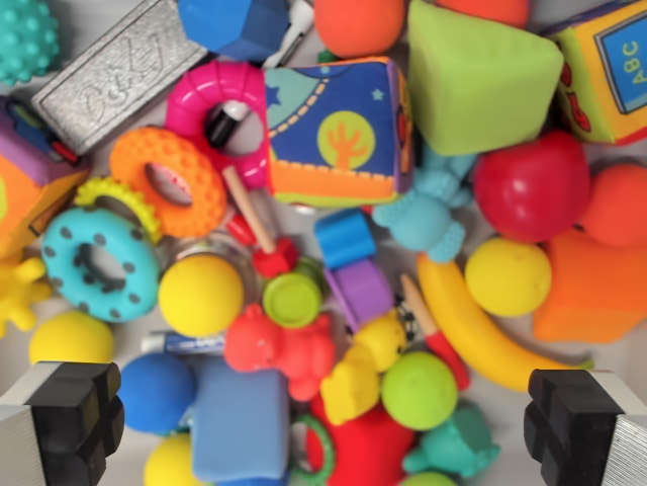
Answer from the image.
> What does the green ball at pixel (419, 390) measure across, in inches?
approximately 2.3 in
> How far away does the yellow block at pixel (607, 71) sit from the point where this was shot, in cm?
approximately 31.6 cm
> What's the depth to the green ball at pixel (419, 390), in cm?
approximately 40.6 cm
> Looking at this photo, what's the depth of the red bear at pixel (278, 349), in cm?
approximately 40.5 cm
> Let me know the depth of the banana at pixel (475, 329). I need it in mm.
approximately 410 mm
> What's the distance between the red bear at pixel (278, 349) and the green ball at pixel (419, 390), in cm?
approximately 11.6 cm
